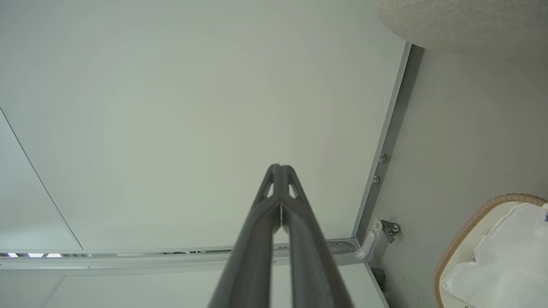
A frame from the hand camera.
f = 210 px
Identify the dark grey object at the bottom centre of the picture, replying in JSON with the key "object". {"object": "gripper fingers"}
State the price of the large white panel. I can't tell the price of the white panel from a photo.
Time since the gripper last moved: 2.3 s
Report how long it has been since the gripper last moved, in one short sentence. The gripper last moved 2.3 s ago.
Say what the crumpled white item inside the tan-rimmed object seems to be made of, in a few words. Thin fabric or soft plastic
Say whether point (128, 85) sits closer to the lens than the spot at pixel (475, 222) does. No
